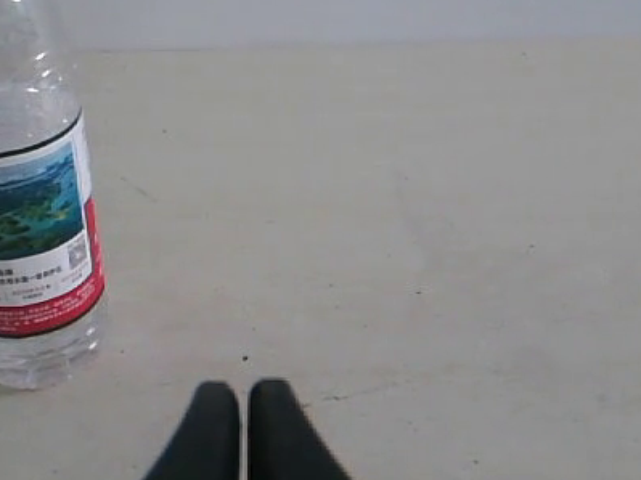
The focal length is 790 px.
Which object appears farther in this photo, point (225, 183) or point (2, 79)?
point (225, 183)

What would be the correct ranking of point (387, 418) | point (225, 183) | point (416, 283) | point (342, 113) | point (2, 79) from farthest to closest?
point (342, 113), point (225, 183), point (416, 283), point (387, 418), point (2, 79)

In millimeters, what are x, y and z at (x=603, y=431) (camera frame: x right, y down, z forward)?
(119, 81, 353)

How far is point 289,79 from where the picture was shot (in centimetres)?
62.4

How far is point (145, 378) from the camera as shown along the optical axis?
0.360 meters

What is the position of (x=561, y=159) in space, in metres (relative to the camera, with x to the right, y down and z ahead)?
(0.157, -0.053, 0.539)

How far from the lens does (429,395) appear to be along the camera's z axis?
36.2 centimetres

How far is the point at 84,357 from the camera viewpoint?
35.4cm

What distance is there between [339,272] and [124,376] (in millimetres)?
131

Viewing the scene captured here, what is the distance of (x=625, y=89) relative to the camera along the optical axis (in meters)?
0.629

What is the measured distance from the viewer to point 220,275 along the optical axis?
0.422 m

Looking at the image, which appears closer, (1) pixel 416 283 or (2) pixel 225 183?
(1) pixel 416 283

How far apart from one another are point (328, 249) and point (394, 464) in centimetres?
14.6

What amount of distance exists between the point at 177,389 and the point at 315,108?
11.37 inches

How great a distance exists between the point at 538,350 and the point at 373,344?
7.8 cm

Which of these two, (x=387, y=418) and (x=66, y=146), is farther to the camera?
(x=387, y=418)

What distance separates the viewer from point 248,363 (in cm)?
37.1

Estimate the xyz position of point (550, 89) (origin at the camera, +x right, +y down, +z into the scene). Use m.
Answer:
(0.174, -0.116, 0.624)

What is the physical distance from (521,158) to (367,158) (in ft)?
0.331

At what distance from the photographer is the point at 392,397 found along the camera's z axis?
360 millimetres

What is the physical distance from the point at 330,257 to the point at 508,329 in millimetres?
101

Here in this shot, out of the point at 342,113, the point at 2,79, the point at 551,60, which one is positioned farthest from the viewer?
the point at 551,60

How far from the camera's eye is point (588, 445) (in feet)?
1.135
